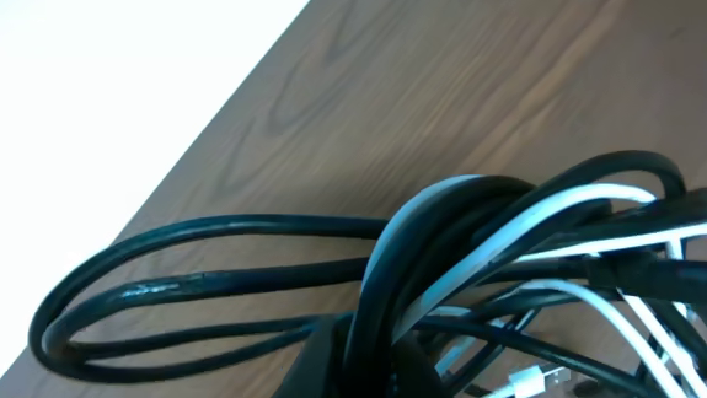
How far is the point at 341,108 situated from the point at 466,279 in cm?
35.3

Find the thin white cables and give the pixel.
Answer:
(535, 216)

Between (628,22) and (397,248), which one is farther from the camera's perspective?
(628,22)

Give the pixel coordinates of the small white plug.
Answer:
(528, 381)

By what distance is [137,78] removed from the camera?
0.435m

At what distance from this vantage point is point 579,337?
0.244 m

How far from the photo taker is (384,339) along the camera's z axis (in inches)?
3.11

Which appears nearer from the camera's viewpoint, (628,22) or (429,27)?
(628,22)

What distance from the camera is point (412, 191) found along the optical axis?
0.340 m

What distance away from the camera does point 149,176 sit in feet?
1.626

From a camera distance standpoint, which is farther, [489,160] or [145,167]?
[145,167]

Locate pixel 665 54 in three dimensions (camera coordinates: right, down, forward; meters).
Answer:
(0.233, -0.108, 0.288)

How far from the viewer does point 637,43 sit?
0.301m

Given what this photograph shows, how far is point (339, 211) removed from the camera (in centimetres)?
36.5

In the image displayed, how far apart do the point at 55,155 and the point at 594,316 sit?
1.661ft

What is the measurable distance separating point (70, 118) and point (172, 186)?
125 millimetres

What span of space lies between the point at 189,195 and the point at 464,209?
0.436 meters

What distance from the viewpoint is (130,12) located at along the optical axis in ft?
1.319

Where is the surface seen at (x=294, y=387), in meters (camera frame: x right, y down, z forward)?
(-0.009, 0.030, 0.063)
